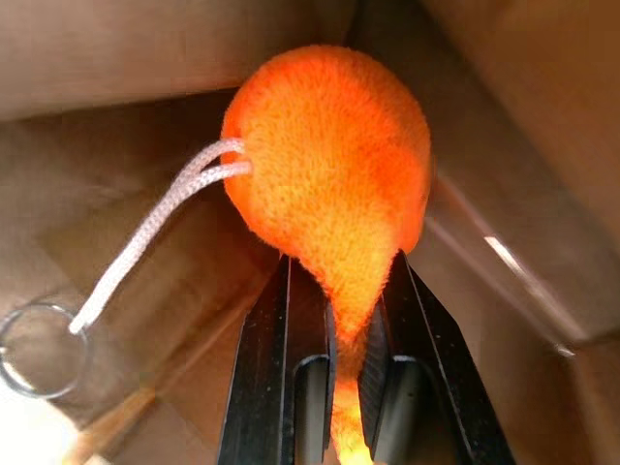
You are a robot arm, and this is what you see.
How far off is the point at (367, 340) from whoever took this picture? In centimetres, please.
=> About 7.0cm.
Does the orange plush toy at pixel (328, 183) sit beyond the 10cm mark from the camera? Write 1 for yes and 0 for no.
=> 0
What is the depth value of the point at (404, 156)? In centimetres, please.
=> About 7.7cm.
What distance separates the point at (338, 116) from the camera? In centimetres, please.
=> About 7.2cm.
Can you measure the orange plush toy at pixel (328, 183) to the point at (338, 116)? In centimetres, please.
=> About 1.4cm.
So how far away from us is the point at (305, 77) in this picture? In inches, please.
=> About 2.9in.
